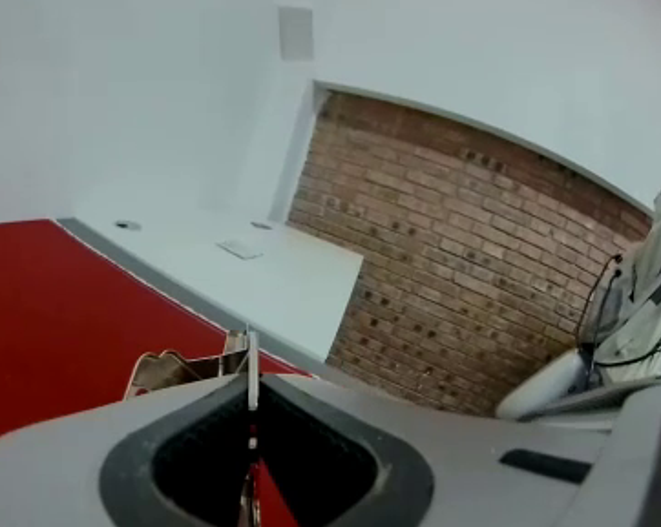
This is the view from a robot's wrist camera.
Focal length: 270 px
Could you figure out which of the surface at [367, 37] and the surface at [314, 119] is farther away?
the surface at [314, 119]

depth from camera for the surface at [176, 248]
0.52 m

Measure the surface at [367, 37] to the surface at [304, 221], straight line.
0.94 m

